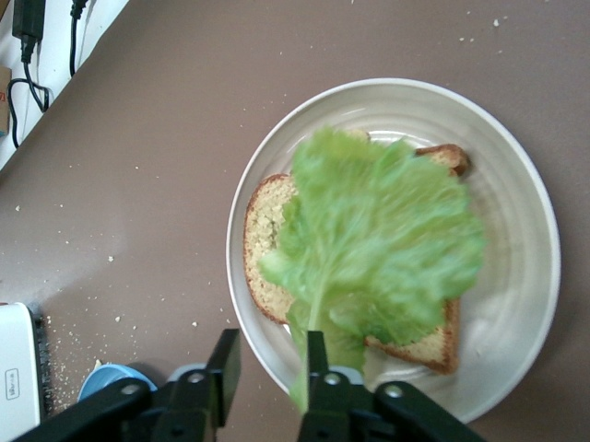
(1) Lateral offset, tool tip to the lettuce? Roughly is fine. Tell me briefly.
Solution: Should be 5 cm right.
(2) In the wrist-mounted camera's picture, how far above or below the tool's aim does the lettuce appear? Roughly is fine. Tell me briefly.
Solution: A correction of 5 cm up.
